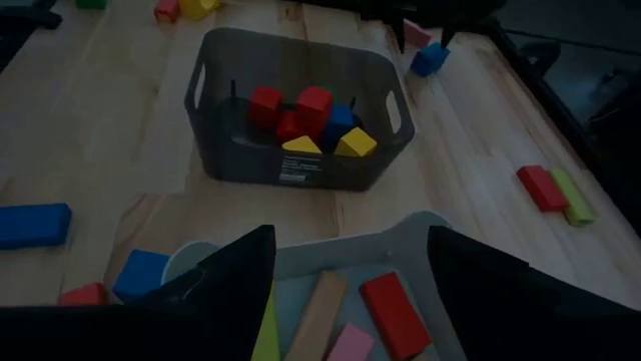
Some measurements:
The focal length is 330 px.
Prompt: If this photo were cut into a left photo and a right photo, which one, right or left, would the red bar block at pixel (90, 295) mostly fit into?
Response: left

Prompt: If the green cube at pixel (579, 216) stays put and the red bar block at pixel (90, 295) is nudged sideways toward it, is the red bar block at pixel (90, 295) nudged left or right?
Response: right

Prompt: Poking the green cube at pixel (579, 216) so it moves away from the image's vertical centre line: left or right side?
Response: left

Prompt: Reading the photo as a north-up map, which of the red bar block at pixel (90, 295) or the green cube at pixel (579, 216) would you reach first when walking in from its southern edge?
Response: the red bar block

